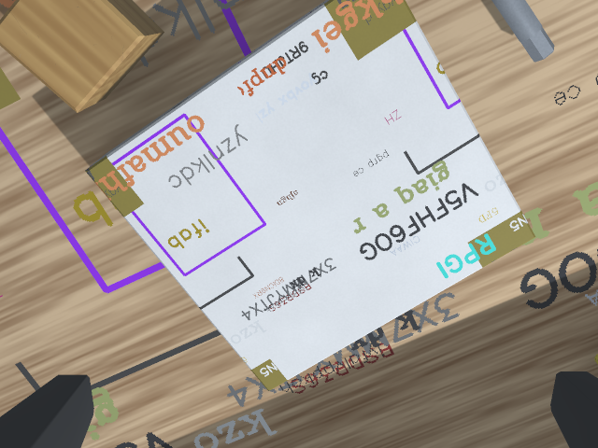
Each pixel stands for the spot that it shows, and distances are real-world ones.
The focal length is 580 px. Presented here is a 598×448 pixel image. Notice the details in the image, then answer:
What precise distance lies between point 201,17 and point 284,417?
0.622 ft

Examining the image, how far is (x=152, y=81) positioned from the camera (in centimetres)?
22.8

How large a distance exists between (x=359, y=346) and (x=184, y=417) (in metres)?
0.09

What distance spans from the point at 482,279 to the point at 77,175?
0.600 ft

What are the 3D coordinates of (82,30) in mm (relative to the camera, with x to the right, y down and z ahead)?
(-70, -63, 187)

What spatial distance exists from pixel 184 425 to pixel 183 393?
1.9cm

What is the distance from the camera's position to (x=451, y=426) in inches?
11.44

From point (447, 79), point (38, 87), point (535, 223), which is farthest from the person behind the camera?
point (535, 223)

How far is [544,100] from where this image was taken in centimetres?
23.4

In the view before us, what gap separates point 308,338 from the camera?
0.24 meters

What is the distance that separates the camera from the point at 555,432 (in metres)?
0.29

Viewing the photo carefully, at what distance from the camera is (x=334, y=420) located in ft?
0.94

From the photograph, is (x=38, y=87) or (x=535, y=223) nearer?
(x=38, y=87)

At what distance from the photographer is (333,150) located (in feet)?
0.69

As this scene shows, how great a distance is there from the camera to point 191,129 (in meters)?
0.21

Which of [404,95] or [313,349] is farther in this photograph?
[313,349]

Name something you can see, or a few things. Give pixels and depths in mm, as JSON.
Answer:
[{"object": "block", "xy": [77, 44], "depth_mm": 189}, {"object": "box", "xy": [317, 187], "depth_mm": 215}]

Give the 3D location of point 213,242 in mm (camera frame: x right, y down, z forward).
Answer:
(-33, 7, 222)
